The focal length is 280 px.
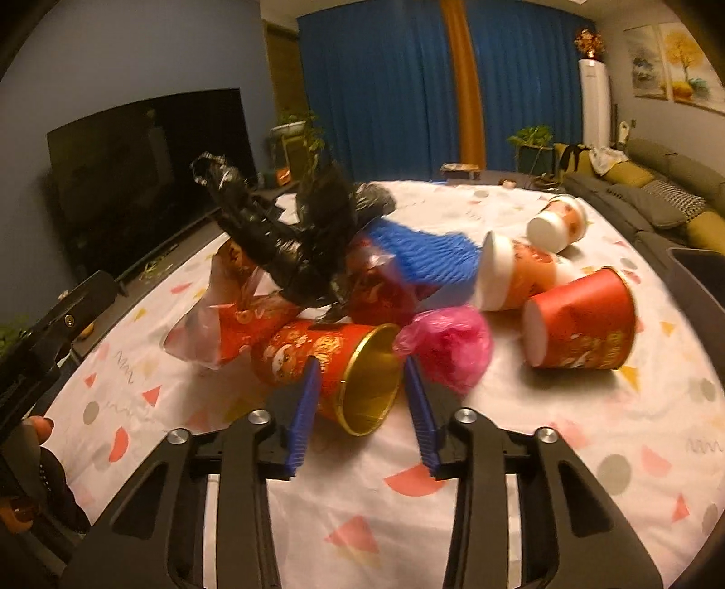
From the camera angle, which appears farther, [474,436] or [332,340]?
[332,340]

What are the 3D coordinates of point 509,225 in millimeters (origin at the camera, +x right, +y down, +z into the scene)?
(223, -107, 372)

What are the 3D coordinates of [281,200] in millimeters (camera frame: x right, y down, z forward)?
(-198, -235, 644)

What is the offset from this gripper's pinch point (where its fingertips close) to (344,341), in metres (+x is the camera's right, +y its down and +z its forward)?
(-0.010, -0.013, 0.012)

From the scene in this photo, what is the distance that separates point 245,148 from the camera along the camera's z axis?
5.478ft

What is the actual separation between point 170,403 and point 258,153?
92.72 inches

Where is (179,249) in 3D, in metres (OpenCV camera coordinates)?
(-0.972, -0.249, 1.256)

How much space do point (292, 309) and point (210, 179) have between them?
9.9cm

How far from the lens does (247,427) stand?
0.068 meters

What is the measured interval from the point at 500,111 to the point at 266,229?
10.530ft

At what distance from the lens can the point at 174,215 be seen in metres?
1.256

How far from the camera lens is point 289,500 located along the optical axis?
0.124 metres

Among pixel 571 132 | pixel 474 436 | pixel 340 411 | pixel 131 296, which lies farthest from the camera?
pixel 571 132

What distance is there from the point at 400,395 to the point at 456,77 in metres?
3.228

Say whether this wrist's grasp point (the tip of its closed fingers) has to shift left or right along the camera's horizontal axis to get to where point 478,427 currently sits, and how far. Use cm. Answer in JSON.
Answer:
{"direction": "right", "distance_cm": 3.2}

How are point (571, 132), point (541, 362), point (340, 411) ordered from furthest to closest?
point (571, 132)
point (541, 362)
point (340, 411)

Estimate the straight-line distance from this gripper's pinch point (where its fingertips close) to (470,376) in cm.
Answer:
5.8

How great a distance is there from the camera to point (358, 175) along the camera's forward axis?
312.9 centimetres

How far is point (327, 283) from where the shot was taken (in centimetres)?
17.6

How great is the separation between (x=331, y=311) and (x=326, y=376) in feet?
0.170

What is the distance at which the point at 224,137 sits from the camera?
1.472 metres

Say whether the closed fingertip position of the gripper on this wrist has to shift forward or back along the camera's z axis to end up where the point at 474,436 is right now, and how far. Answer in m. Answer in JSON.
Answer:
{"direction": "back", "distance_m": 0.065}

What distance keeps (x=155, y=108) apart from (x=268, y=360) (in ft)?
5.341

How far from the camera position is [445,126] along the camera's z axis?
252.8 centimetres

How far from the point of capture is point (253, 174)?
1.819 m

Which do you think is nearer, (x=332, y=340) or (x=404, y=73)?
(x=332, y=340)

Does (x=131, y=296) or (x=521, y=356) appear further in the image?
(x=131, y=296)
